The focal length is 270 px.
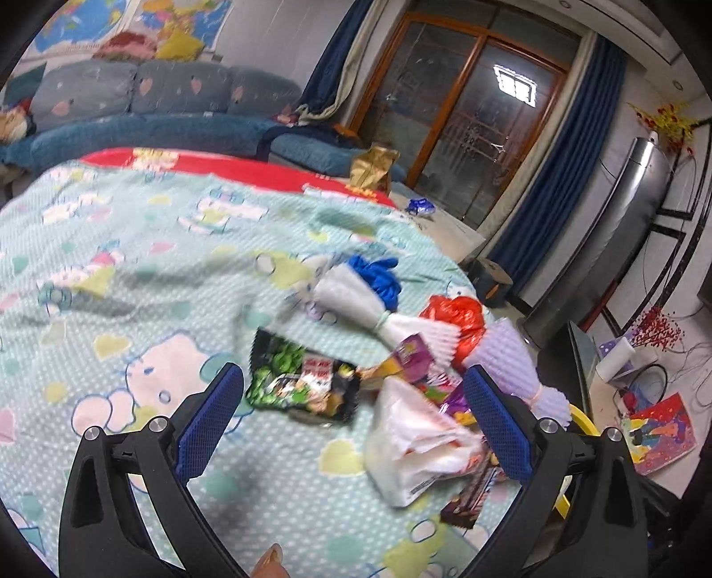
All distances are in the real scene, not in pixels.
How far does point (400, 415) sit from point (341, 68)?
2858 millimetres

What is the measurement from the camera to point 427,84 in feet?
6.441

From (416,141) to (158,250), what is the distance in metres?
2.592

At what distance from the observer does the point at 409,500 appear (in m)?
0.130

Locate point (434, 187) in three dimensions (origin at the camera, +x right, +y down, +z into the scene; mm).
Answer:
(757, -994, 2382)

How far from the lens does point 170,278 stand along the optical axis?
0.188 metres

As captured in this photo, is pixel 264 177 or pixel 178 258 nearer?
pixel 178 258

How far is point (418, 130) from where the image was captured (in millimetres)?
2211

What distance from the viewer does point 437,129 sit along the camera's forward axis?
2.065m

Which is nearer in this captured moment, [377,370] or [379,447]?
[379,447]

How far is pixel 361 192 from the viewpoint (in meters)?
0.623

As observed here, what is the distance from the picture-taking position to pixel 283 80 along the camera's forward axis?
2.233 m

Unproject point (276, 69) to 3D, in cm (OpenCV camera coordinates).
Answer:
(-89.2, -256.0, 226.6)

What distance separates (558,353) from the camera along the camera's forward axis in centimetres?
101.9

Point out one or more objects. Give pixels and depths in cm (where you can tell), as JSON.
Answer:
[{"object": "green-and-black snack wrapper", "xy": [298, 382], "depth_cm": 17.4}, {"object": "white plastic bag", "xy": [413, 449], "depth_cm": 13.0}, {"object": "gold paper bag", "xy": [374, 167], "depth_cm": 98.7}, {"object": "blue glove", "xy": [378, 276], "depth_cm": 29.5}, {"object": "cartoon-print blanket", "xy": [134, 266], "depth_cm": 17.6}, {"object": "white foam net", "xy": [356, 298]}]

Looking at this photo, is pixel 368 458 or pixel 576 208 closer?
pixel 368 458

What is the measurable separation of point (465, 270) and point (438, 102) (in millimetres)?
1589

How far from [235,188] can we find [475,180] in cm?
235.4
